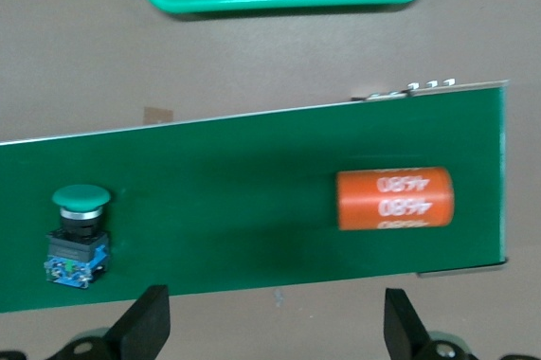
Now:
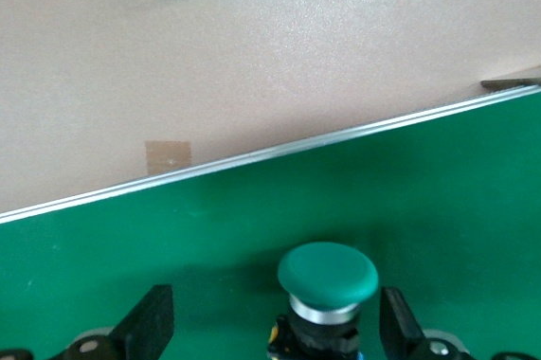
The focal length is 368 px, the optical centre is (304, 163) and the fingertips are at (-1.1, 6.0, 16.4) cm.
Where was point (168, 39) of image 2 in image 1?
[168, 45]
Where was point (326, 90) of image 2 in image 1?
[261, 90]
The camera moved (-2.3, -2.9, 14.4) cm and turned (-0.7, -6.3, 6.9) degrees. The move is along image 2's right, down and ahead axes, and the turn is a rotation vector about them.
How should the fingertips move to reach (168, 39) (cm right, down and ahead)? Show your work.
Same point in image 1: (168, 45)
Lens distortion: small
Without the rotation = (168, 45) rotated by (0.7, 6.3, -6.9) degrees = (199, 59)
Shift in x = 199 - 168 = 31 px
Pixels from centre = 199 - 304 = -105 px
Depth = (focal length · move right - pixels from centre · move ahead) / shift = (368 · (-2.3) - (-105) · 14.4) / 31 = (-846.4 - (-1512)) / 31 = 665.6 / 31 = 21.5 cm
Right of the camera = (x - centre x) · depth / focal length = (168 - 304) · 21.5 / 368 = -7.9 cm
Down from the camera = (y - centre y) · depth / focal length = (39 - 163) · 21.5 / 368 = -7.2 cm
From the fingertips = (right, down, depth) - fingertips = (-7.9, -7.2, 21.5) - (-1.1, 6.0, 16.4) = (-6.8, -13.2, 5.1) cm
Would closing now pinch that exact spot? no
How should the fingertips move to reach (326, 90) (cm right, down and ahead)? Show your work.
Same point in image 1: (261, 90)
Lens distortion: small
Without the rotation = (261, 90) rotated by (0.7, 6.3, -6.9) degrees = (293, 89)
Shift in x = 293 - 326 = -33 px
Pixels from centre = 293 - 304 = -11 px
Depth = (focal length · move right - pixels from centre · move ahead) / shift = (368 · (-2.3) - (-11) · 14.4) / (-33) = (-846.4 - (-158.4)) / (-33) = -688 / (-33) = 20.8 cm
Right of the camera = (x - centre x) · depth / focal length = (326 - 304) · 20.8 / 368 = 1.2 cm
Down from the camera = (y - centre y) · depth / focal length = (90 - 163) · 20.8 / 368 = -4.1 cm
From the fingertips = (right, down, depth) - fingertips = (1.2, -4.1, 20.8) - (-1.1, 6.0, 16.4) = (2.3, -10.1, 4.4) cm
Would closing now pinch that exact spot? no
